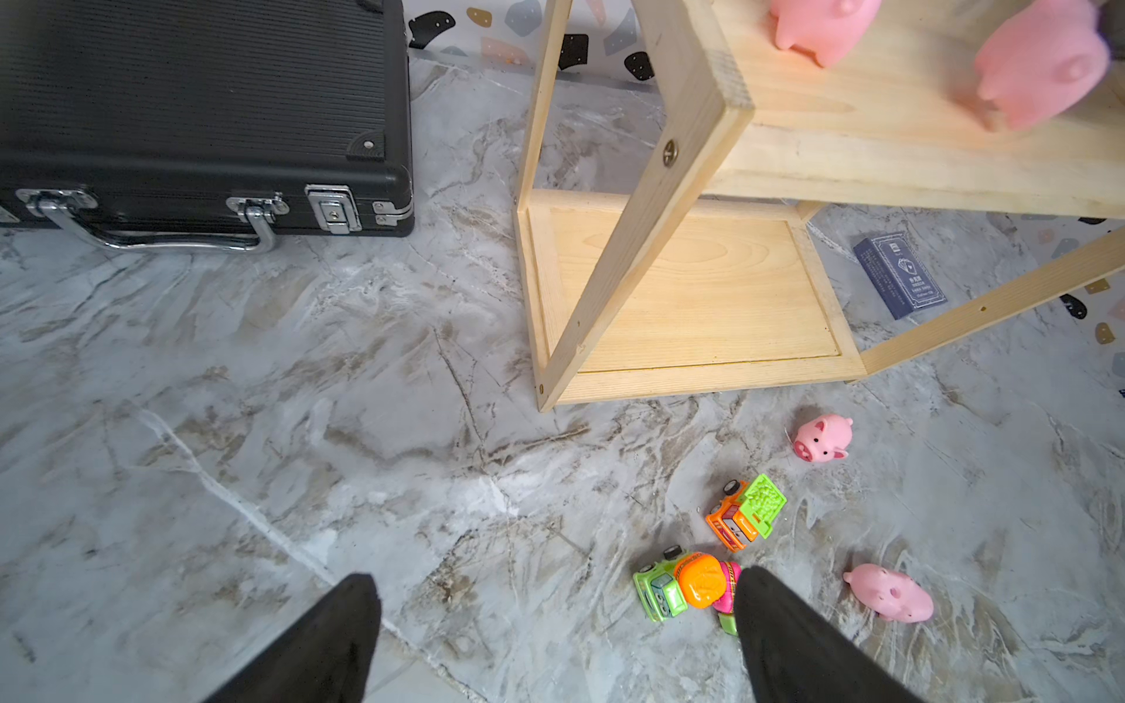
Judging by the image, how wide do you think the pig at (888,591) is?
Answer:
32 mm
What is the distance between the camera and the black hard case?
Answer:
248 mm
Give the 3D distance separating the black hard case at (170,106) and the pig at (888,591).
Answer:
569 mm
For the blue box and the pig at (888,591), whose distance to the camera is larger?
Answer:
the blue box
